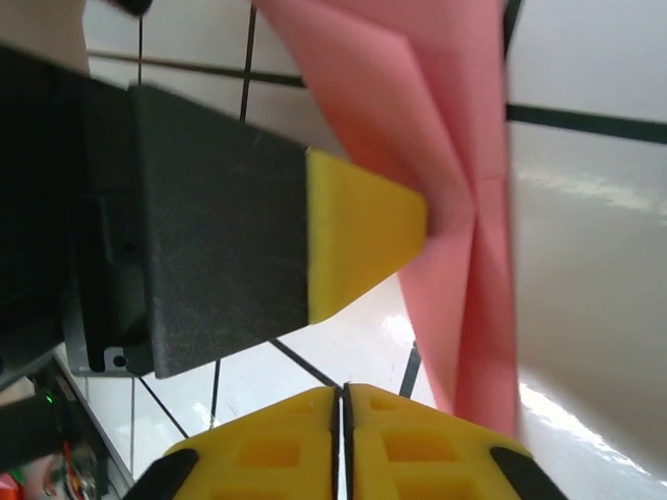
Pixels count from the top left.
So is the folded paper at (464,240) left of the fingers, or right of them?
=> Hmm, right.
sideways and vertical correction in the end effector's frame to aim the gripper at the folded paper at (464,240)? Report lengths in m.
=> Shift 0.032m to the right and 0.028m up.
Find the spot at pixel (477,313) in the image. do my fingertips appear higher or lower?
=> In the image, the fingertips appear lower than the spot at pixel (477,313).
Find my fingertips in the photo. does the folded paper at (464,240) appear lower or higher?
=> In the photo, the folded paper at (464,240) appears higher than the fingertips.
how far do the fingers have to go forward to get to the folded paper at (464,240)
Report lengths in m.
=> Looks like 0.030m.
